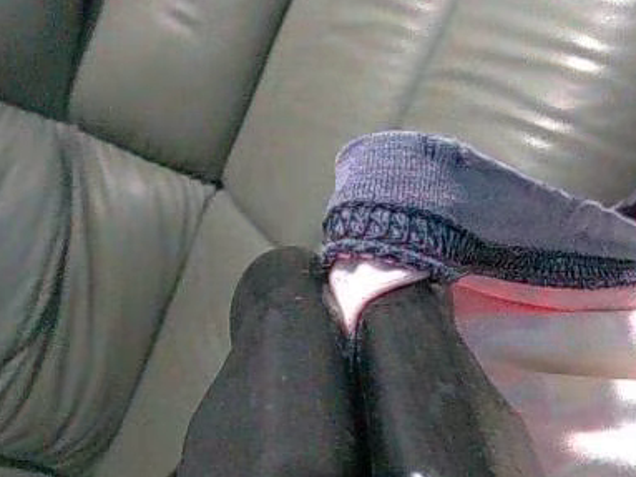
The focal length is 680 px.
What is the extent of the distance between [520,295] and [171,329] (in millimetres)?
773

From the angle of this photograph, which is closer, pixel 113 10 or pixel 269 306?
pixel 269 306

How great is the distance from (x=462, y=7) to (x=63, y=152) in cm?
55.1

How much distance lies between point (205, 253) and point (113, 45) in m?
0.287

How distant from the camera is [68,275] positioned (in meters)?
0.847

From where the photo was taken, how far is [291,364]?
66mm

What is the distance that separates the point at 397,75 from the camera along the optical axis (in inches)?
24.17

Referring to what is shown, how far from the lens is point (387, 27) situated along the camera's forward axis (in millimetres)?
636

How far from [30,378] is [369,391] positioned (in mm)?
892

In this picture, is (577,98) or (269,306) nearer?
(269,306)

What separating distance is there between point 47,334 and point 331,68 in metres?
0.495

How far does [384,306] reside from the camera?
75 millimetres

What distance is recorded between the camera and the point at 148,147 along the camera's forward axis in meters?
0.873

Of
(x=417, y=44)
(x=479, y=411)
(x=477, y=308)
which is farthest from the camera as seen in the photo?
(x=417, y=44)

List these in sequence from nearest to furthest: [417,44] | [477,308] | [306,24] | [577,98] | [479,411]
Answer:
[479,411], [477,308], [577,98], [417,44], [306,24]

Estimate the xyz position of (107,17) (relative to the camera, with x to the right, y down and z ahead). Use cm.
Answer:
(-26.6, -27.9, 82.9)

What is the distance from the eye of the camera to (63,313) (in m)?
0.849

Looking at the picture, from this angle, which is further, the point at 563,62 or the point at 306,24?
the point at 306,24

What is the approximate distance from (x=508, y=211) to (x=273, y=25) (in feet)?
2.512

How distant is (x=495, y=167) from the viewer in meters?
0.095

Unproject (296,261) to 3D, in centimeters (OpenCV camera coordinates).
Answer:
(-0.3, 0.3, 8.4)

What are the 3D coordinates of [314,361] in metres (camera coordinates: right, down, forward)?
(0.000, 0.012, 0.067)

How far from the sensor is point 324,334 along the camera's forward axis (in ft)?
0.233
